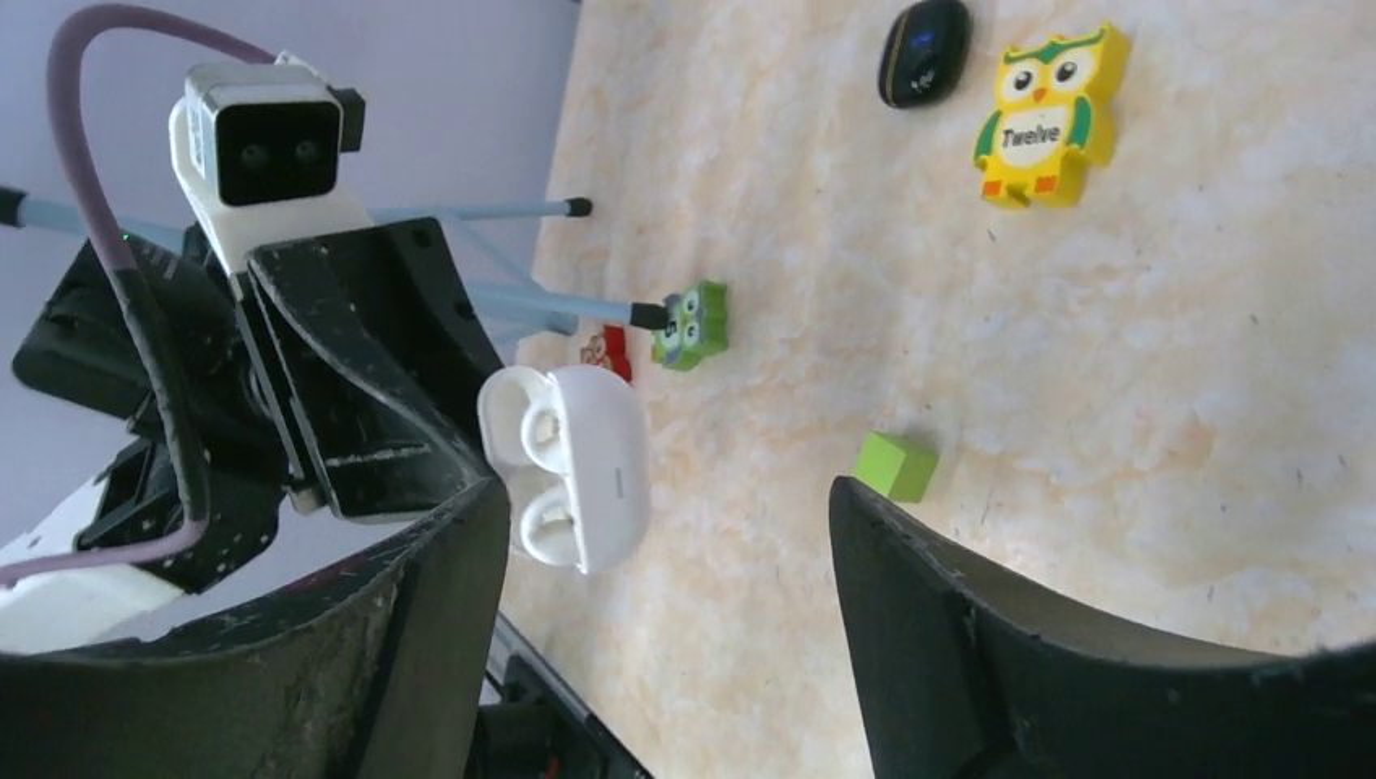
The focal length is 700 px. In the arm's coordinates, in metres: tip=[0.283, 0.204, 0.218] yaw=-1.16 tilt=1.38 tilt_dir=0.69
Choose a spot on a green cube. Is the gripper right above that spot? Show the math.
Green cube: pixel (896, 463)
Spot straight below the gripper: (1125, 561)
Offset right in the picture ≈ -0.078 m
Offset up in the picture ≈ 0.051 m
Picture right, in the arm's axes = (cos(yaw), sin(yaw)) = (cos(-1.16), sin(-1.16)) = (0.399, -0.917)
Picture up, in the arm's axes = (-sin(yaw), cos(yaw)) = (0.917, 0.399)
Move = offset right × picture right + offset up × picture up = -0.078 × (0.399, -0.917) + 0.051 × (0.917, 0.399) = (0.016, 0.092) m
Target = tip + move = (0.283, 0.204) + (0.016, 0.092) = (0.299, 0.296) m
Distance to move = √(0.016² + 0.092²) = 0.093 m
Lined up (within 0.02 m)? 0.093 ≥ 0.02, so no
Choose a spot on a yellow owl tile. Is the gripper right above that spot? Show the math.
Yellow owl tile: pixel (1049, 125)
Spot straight below the gripper: (1125, 561)
Offset right in the picture ≈ 0.019 m, ignoring height (the point only appears left of the landing spot because of the viewpoint)
Offset up in the picture ≈ 0.174 m
Picture right, in the arm's axes = (cos(yaw), sin(yaw)) = (cos(-1.16), sin(-1.16)) = (0.399, -0.917)
Picture up, in the arm's axes = (-sin(yaw), cos(yaw)) = (0.917, 0.399)
Move = offset right × picture right + offset up × picture up = 0.019 × (0.399, -0.917) + 0.174 × (0.917, 0.399) = (0.167, 0.052) m
Target = tip + move = (0.283, 0.204) + (0.167, 0.052) = (0.450, 0.256) m
Distance to move = √(0.167² + 0.052²) = 0.175 m
Lined up (within 0.02 m)? 0.175 ≥ 0.02, so no
